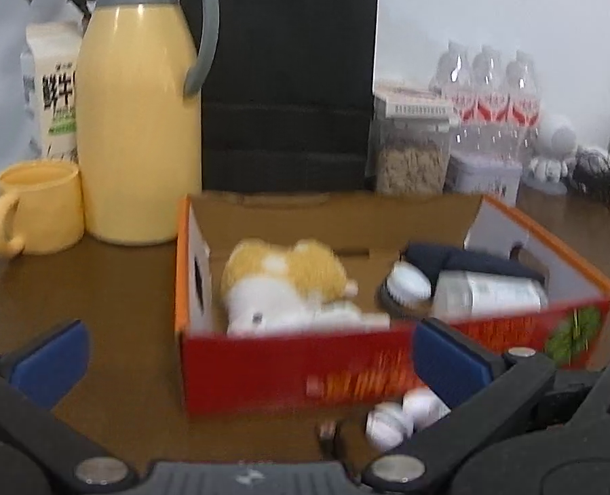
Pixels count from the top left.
- Please compute the straight-line distance between the seemingly filled box seen at (391,356) and point (397,229). In mm, please. Leave out the unit.
= 244
- Which has the lower depth value, point (214,234) or the seemingly filled box seen at (391,356)?
= seemingly filled box seen at (391,356)
- Distance of point (304,106) from the lens in mm? Leave out the unit.
= 635
- From where this photo was taken, how far away is point (311,81) in mm? Leave out the unit.
= 622
- Determine whether point (333,241) is positioned at a distance of less than 1300 mm from the camera. Yes or no?
= Yes.
- How far off is point (589,3) from whoever took this picture in mm? Leave out the unit.
= 730
- Which is closer: point (397,229), point (412,151)?
= point (397,229)
- Work out how far point (311,81) is from point (333,241). In mm, please. Leave out the unit.
= 227
